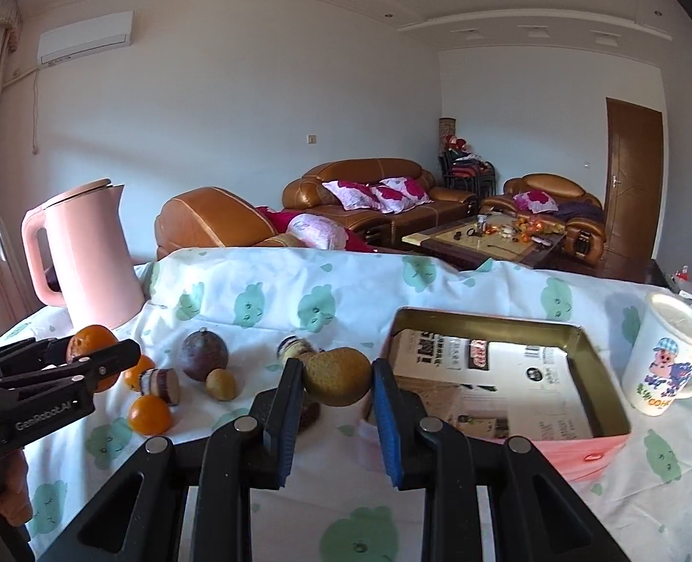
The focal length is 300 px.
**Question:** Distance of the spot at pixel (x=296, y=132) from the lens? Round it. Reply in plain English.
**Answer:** 2.6 m, roughly.

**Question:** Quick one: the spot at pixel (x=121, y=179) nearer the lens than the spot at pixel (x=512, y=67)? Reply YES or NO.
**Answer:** YES

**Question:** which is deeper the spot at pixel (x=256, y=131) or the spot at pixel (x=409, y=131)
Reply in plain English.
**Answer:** The spot at pixel (x=409, y=131), it's more distant.

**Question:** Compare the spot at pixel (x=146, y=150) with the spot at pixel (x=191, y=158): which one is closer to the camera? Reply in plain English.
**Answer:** The spot at pixel (x=146, y=150).

